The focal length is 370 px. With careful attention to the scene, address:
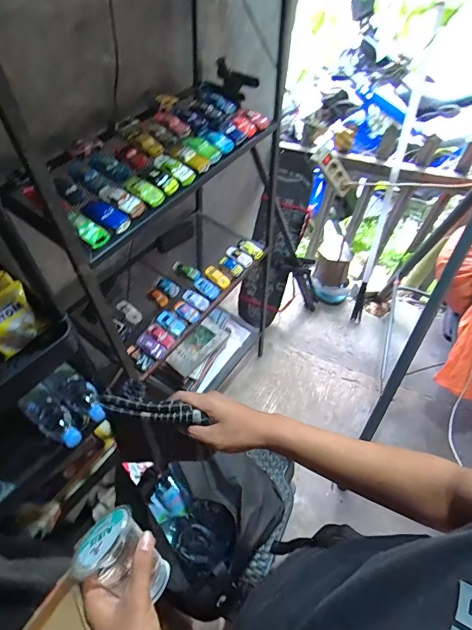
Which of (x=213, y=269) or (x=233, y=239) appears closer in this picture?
(x=213, y=269)

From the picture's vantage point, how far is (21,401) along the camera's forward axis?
32.17 inches

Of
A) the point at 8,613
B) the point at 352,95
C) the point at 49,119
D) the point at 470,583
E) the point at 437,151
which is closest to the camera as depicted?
the point at 470,583

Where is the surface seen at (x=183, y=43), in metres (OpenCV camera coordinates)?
(-0.117, -0.610, 0.818)

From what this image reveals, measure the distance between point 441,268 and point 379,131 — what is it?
1.381 meters

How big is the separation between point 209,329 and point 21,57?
3.108ft

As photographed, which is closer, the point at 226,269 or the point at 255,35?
the point at 255,35

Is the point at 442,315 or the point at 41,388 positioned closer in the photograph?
the point at 41,388

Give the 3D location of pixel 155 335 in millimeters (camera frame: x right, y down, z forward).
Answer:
(-204, 51, 934)

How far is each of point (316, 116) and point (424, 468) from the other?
1282mm

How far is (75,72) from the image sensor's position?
0.685 metres

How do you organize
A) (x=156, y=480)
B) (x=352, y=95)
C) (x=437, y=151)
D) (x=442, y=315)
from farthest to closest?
(x=352, y=95)
(x=442, y=315)
(x=437, y=151)
(x=156, y=480)

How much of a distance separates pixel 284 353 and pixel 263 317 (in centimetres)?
19.5

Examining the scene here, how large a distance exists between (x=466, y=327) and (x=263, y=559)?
38.64 inches

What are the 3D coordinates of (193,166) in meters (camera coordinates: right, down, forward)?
(-0.082, -0.289, 0.712)

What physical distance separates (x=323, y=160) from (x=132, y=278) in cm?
69.8

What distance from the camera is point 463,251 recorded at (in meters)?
1.309

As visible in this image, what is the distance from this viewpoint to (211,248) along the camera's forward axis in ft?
4.394

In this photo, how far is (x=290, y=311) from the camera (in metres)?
1.821

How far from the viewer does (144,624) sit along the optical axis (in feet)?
1.116

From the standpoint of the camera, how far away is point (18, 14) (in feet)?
1.882

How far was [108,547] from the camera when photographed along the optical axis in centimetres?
37.6

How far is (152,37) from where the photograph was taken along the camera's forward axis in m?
0.757
